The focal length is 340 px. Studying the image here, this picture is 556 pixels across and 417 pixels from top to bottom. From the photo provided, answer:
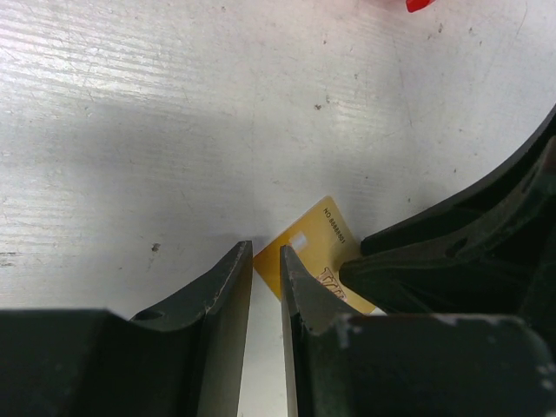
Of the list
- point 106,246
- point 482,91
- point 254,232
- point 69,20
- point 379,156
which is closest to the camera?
point 69,20

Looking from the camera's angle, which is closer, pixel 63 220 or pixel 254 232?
pixel 63 220

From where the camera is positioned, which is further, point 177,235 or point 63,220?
point 177,235

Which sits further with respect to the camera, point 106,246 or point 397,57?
point 397,57

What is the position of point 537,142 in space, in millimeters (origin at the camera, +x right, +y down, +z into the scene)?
(89, -24, 115)

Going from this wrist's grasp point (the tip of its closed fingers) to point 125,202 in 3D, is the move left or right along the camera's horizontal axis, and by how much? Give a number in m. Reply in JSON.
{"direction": "left", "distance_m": 0.055}

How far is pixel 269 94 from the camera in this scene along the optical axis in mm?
150

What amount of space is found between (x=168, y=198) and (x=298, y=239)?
0.068 meters

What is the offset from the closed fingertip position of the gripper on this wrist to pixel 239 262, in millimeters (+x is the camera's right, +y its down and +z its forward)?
(-8, 0, -33)

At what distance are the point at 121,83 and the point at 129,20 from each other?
0.073ft

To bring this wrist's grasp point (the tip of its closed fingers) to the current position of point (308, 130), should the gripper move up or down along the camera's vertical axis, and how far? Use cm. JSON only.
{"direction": "up", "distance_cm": 5.6}

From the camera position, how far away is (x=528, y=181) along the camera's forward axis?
0.090 m

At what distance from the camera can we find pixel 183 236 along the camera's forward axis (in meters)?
0.150

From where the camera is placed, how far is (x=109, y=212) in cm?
13.4

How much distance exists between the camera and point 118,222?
0.448ft

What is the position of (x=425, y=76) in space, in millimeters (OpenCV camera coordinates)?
(81, -74, 184)

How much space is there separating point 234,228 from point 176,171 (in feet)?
0.121

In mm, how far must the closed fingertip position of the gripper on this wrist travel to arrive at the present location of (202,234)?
29

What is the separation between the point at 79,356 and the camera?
31 mm

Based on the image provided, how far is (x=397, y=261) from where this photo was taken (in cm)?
14.0

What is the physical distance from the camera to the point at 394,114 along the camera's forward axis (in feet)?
0.597

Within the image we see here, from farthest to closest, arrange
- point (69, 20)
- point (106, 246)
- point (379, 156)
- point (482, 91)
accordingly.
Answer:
1. point (482, 91)
2. point (379, 156)
3. point (106, 246)
4. point (69, 20)

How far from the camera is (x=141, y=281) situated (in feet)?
0.480

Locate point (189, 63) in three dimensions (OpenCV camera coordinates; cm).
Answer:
(-3.4, -5.8, 13.3)

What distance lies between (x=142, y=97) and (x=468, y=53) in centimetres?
18.0

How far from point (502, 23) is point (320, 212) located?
0.158 metres
